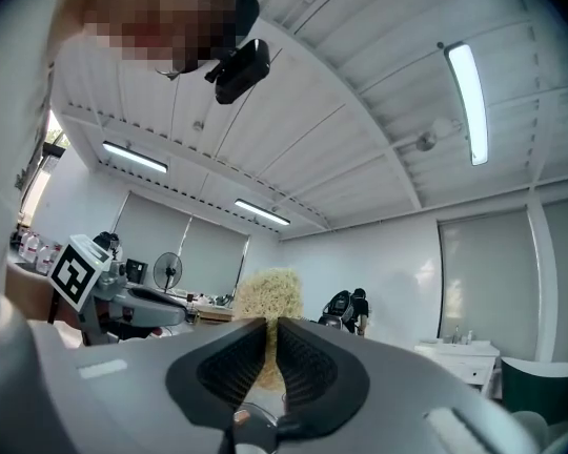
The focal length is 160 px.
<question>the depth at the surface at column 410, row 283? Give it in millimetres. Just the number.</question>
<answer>1865</answer>
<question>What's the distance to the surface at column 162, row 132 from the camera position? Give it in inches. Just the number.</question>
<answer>64</answer>
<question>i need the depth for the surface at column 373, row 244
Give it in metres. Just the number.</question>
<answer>2.52</answer>
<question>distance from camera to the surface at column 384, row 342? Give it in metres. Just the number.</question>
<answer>1.76</answer>
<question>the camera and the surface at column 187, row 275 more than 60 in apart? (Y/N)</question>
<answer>Y</answer>
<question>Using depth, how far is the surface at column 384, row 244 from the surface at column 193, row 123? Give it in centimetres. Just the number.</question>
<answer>320</answer>
